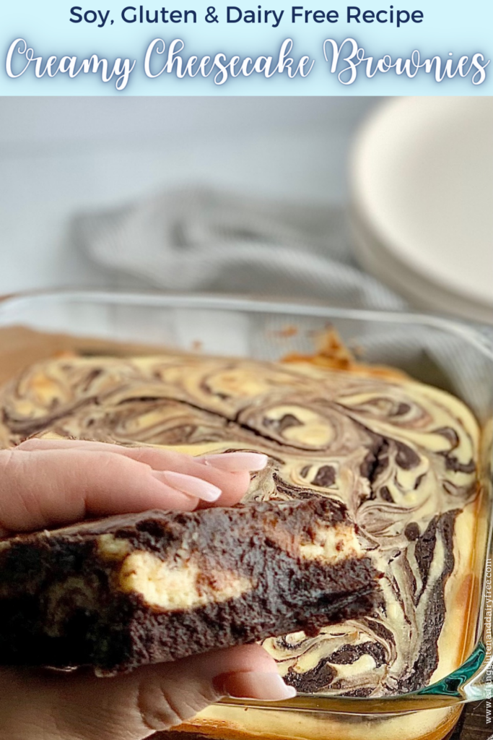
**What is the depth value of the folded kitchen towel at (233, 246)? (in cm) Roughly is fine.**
70 cm.

